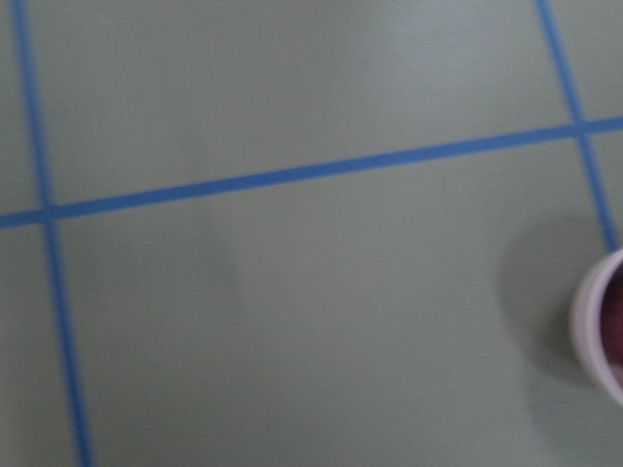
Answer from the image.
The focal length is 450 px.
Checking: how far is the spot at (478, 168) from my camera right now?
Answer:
36.1 cm or so.
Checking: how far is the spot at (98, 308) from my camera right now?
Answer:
35.5 cm or so.
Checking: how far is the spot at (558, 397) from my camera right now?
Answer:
35.1 cm or so.
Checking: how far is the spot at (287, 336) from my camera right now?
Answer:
35.1 cm or so.
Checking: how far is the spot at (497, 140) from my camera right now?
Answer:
36.4 cm or so.
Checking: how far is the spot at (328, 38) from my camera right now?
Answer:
36.8 cm or so.
